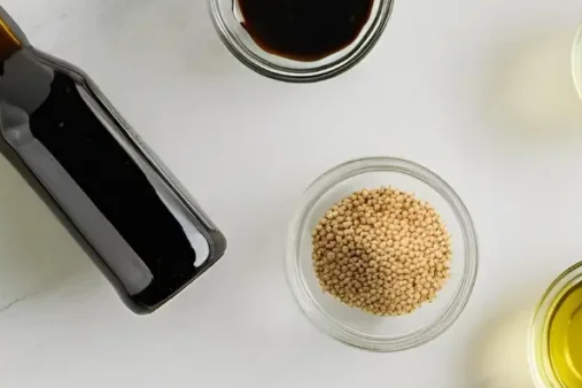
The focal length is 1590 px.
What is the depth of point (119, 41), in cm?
61.3
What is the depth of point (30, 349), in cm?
61.3
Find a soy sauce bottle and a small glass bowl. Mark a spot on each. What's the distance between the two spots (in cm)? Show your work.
Soy sauce bottle: at (70, 144), depth ~ 57.2 cm
Small glass bowl: at (359, 319), depth ~ 62.2 cm
Difference across the image ~ 12.2 cm
Depth difference = 62.2 - 57.2 = 5.0 cm
Total distance = sqrt(difference across the image**2 + depth difference**2) = sqrt(12.2**2 + 5.0**2) = 13.2 cm
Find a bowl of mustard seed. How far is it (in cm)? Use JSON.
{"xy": [381, 254], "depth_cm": 60.0}
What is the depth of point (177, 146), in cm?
61.4
